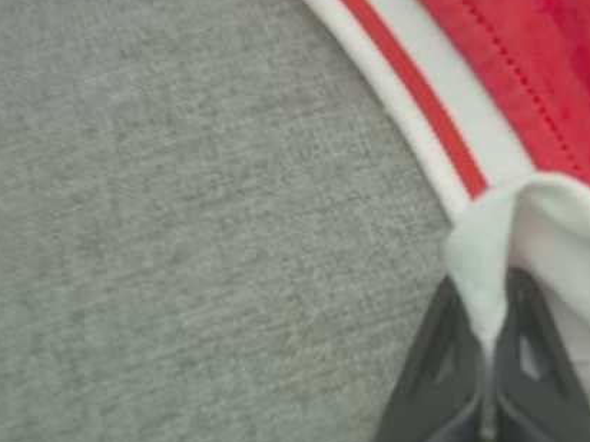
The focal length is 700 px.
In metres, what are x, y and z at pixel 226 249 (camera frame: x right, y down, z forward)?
(-0.009, 0.004, 0.102)

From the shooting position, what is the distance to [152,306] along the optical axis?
10.0 centimetres

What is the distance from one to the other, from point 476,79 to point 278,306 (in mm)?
44

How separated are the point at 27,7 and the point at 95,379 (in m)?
0.07

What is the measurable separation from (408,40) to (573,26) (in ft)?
0.08

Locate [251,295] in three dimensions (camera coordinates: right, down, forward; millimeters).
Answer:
(-6, 10, 98)

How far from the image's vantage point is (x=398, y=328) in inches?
3.59

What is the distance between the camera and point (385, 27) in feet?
0.36

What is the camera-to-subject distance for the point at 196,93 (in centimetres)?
11.5

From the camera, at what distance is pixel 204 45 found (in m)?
0.12

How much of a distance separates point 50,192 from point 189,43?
3.2 cm

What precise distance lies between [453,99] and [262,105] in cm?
3.0

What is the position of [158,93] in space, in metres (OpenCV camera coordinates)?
(-0.021, -0.020, 0.117)

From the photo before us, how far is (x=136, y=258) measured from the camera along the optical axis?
4.10 inches

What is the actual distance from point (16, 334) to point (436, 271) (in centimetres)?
5.7

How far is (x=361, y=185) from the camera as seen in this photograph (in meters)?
0.10

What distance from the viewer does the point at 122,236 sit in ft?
0.35

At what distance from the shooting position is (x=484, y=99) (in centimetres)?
10.1
